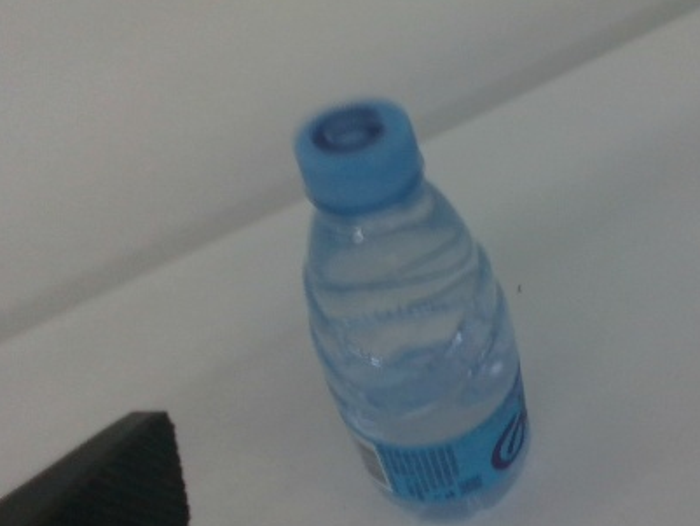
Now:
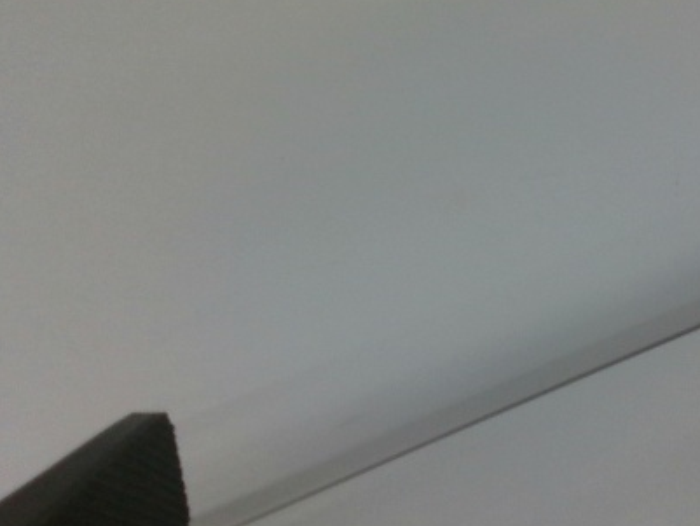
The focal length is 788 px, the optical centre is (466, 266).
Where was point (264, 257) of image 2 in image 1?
out of view
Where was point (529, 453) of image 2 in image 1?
[237, 288]
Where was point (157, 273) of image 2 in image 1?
out of view
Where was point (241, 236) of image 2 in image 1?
out of view
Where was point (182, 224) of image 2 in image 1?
out of view
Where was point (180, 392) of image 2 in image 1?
out of view
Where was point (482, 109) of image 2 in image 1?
out of view
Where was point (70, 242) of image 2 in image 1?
out of view
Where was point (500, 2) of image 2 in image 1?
out of view
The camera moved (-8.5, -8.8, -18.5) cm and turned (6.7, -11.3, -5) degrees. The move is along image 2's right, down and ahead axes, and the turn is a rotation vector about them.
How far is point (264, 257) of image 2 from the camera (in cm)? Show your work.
Match in image 1: out of view, so can't triangulate
Estimated depth ≈ 54.3 cm
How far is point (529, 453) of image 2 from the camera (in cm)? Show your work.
Match in image 1: (237, 288)
Lens distortion: small
With the camera's turn undone = (237, 288) rotated by (-6.7, 11.3, 5) degrees = (392, 366)
Parallax in x = 392 − 529 = -137 px
Pixels from centre = 392 − 466 = -74 px
Depth = (focal length × move right − pixels from centre × move ahead) ÷ parallax = (788 × (-8.5) − (-74) × (-18.5)) ÷ (-137) = (-6698 − 1369) ÷ (-137) = -8067 ÷ (-137) = 58.9 cm
